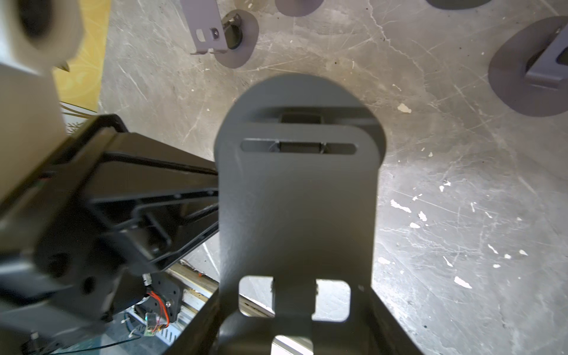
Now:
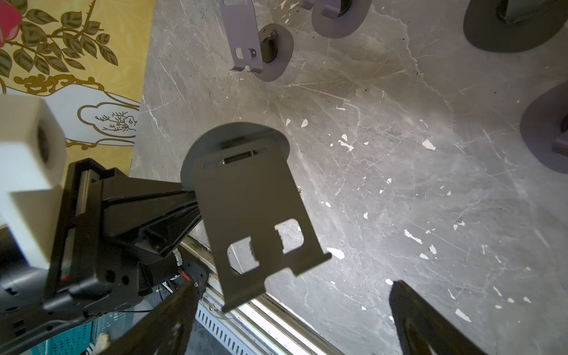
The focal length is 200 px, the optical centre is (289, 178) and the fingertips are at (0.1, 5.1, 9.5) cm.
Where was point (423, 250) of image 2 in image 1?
[413, 219]
